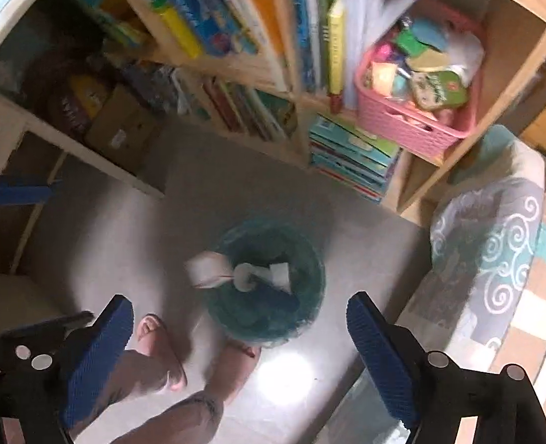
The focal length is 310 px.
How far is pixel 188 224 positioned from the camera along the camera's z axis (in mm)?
912

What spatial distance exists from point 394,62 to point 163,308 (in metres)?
0.87

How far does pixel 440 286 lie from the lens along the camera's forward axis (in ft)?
1.66

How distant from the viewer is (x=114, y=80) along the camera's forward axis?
705 mm

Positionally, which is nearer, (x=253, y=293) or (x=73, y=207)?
(x=253, y=293)

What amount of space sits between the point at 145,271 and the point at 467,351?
87.7 cm

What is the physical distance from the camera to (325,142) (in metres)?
0.68

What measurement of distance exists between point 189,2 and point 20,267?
1.20 meters

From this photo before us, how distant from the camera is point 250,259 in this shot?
75.6cm

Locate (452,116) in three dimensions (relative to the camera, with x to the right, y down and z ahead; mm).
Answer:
(288, -164, 406)

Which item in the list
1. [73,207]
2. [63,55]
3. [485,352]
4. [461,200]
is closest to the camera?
[485,352]

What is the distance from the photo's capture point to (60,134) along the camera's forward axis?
474 mm

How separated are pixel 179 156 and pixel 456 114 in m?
0.82

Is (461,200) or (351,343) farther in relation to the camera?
(351,343)

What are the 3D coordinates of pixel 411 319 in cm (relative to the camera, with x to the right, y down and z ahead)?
(28.4, 19.6, 55.9)

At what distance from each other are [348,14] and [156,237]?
82.6cm

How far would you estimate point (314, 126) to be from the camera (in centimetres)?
66.8

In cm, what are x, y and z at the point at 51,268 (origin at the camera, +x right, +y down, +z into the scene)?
(-83.3, 18.2, 93.4)

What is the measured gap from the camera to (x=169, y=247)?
2.969 feet

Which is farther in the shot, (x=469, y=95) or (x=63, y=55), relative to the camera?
(x=63, y=55)

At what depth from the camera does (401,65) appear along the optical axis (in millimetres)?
403

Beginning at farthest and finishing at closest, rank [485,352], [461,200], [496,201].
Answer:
[461,200]
[496,201]
[485,352]

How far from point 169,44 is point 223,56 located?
0.12m
